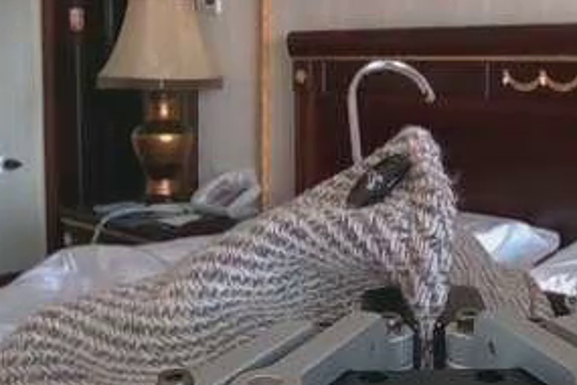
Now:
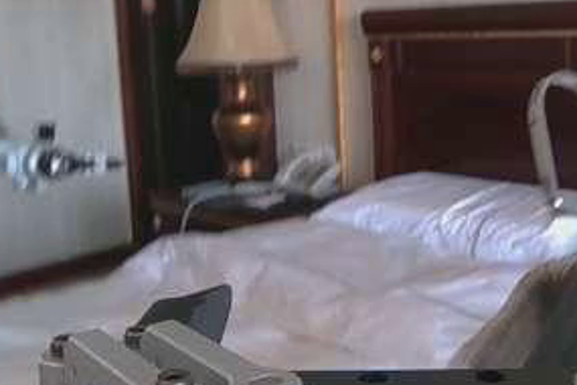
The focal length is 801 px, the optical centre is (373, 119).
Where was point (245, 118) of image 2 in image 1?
[166, 137]
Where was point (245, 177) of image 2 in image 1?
[163, 197]
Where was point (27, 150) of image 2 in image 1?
out of view
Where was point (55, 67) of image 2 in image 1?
out of view
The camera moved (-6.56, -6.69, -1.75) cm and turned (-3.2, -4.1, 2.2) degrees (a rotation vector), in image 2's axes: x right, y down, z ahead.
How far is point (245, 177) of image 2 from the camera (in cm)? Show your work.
In image 1: (163, 197)
Lens distortion: small
Corrected for the turn = (163, 197) rotated by (3.2, 4.1, -2.2) degrees = (226, 158)
Disparity in x = 226 - 245 = -19 px
Pixels from centre = 226 - 373 = -147 px
Depth = (focal length * move right - pixels from centre * move ahead) / disparity = (801 * (-6.56) - (-147) * (-1.75)) / (-19) = (-5254.56 - 257.25) / (-19) = -5511.81 / (-19) = 290.1 cm
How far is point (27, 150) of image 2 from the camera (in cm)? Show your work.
In image 1: out of view, so can't triangulate
Depth by eye ≈ 173.2 cm
